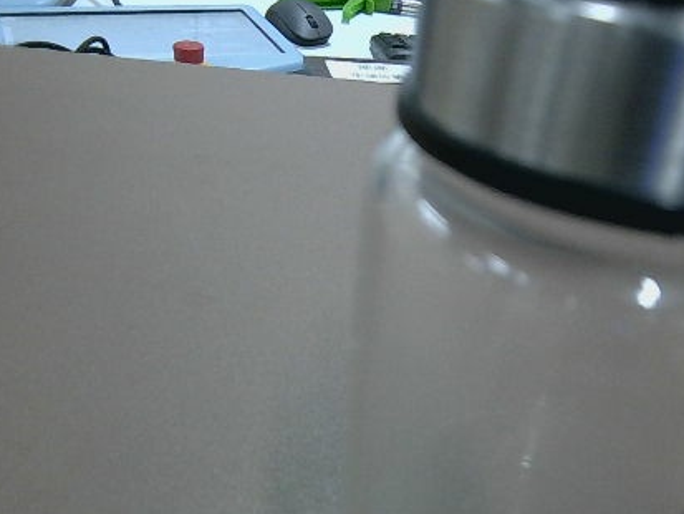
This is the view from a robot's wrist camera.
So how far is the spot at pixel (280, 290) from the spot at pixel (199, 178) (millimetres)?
About 107 millimetres.
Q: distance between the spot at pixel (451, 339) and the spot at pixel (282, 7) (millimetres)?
About 763 millimetres.
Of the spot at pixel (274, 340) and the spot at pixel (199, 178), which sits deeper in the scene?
The spot at pixel (199, 178).
